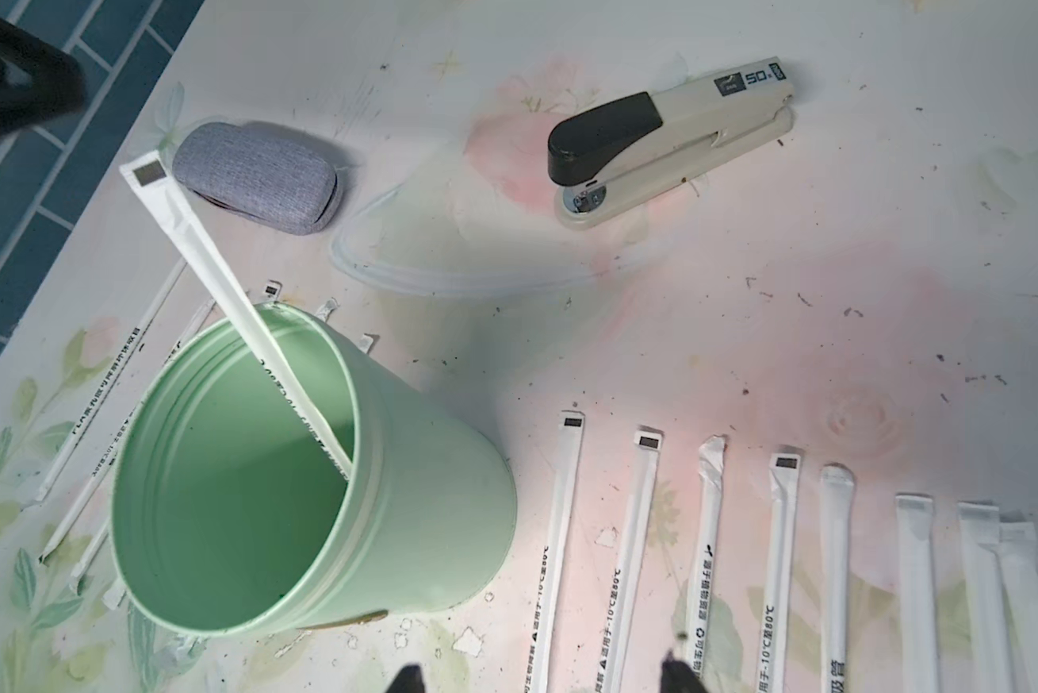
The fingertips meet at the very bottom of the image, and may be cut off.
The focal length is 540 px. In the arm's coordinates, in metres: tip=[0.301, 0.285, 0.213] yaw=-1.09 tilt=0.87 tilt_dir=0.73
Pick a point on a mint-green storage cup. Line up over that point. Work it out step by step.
Mint-green storage cup: pixel (418, 528)
Spot straight below the gripper: (641, 631)
Error right in the image ≈ -0.073 m
Error up in the image ≈ 0.038 m
Image right, in the arm's axes = (cos(yaw), sin(yaw)) = (cos(-1.09), sin(-1.09)) = (0.462, -0.887)
Image up, in the arm's axes = (-sin(yaw), cos(yaw)) = (0.887, 0.462)
Move = error right · image right + error up · image up = -0.073 · (0.462, -0.887) + 0.038 · (0.887, 0.462) = (0.000, 0.082) m
Goal = tip + move = (0.301, 0.285) + (0.000, 0.082) = (0.301, 0.367) m
Distance to move = √(0.000² + 0.082²) = 0.082 m
Lined up to begin with (within 0.02 m)? 0.082 ≥ 0.02, so no
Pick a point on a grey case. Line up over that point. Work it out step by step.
Grey case: pixel (254, 171)
Spot straight below the gripper: (641, 631)
Error right in the image ≈ -0.268 m
Error up in the image ≈ 0.300 m
Image right, in the arm's axes = (cos(yaw), sin(yaw)) = (cos(-1.09), sin(-1.09)) = (0.462, -0.887)
Image up, in the arm's axes = (-sin(yaw), cos(yaw)) = (0.887, 0.462)
Move = error right · image right + error up · image up = -0.268 · (0.462, -0.887) + 0.300 · (0.887, 0.462) = (0.142, 0.376) m
Goal = tip + move = (0.301, 0.285) + (0.142, 0.376) = (0.443, 0.661) m
Distance to move = √(0.142² + 0.376²) = 0.402 m
Lined up to begin with (within 0.02 m)? 0.402 ≥ 0.02, so no
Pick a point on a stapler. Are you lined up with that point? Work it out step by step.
Stapler: pixel (640, 144)
Spot straight below the gripper: (641, 631)
Error right in the image ≈ 0.021 m
Error up in the image ≈ 0.246 m
Image right, in the arm's axes = (cos(yaw), sin(yaw)) = (cos(-1.09), sin(-1.09)) = (0.462, -0.887)
Image up, in the arm's axes = (-sin(yaw), cos(yaw)) = (0.887, 0.462)
Move = error right · image right + error up · image up = 0.021 · (0.462, -0.887) + 0.246 · (0.887, 0.462) = (0.228, 0.095) m
Goal = tip + move = (0.301, 0.285) + (0.228, 0.095) = (0.529, 0.380) m
Distance to move = √(0.228² + 0.095²) = 0.247 m
Lined up (within 0.02 m)? 0.247 ≥ 0.02, so no
